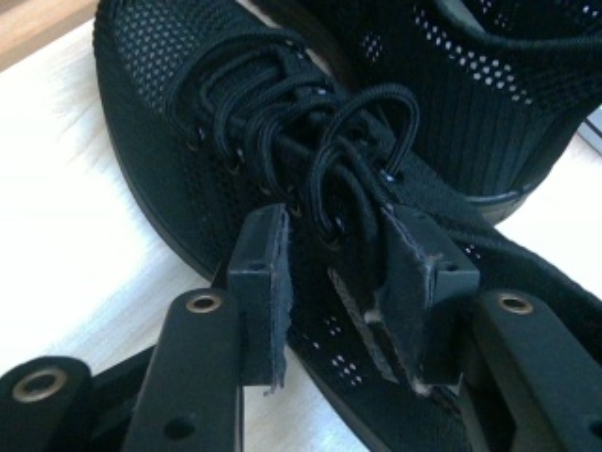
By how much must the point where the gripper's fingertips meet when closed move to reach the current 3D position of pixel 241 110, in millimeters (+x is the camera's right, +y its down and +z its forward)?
(-29, -48, 28)

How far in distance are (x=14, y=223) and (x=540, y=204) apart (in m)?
0.274

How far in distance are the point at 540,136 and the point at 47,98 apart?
23.3cm

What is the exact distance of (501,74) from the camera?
0.133 metres

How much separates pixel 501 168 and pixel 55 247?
20.4 centimetres

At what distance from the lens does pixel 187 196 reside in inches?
6.49

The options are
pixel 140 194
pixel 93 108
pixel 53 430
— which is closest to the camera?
pixel 53 430

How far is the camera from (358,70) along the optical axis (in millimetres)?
188

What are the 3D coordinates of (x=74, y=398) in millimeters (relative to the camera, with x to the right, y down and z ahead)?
(-31, 24, 56)

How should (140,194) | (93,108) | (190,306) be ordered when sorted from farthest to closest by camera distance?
(93,108) > (140,194) > (190,306)

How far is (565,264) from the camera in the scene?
0.717 ft

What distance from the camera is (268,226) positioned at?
0.093 m

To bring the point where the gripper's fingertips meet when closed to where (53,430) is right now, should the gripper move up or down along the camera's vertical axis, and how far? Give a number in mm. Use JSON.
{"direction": "down", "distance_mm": 18}

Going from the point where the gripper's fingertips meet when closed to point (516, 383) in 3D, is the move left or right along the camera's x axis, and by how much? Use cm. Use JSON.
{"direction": "right", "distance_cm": 2.2}

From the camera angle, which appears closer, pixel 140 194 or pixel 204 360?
pixel 204 360

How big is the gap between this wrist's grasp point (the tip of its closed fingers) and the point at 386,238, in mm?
21

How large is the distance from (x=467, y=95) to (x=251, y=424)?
0.164 metres

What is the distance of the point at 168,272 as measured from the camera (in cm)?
19.8

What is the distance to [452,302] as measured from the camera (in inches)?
3.05

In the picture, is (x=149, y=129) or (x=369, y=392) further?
(x=149, y=129)

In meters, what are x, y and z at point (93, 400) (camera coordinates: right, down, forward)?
(-0.032, 0.027, 0.062)

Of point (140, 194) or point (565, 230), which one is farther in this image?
point (565, 230)

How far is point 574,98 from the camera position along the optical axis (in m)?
0.127

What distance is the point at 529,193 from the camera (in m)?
0.186

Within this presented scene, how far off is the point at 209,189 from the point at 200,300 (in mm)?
85

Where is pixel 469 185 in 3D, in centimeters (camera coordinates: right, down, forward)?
(7.2, -1.7, 17.5)
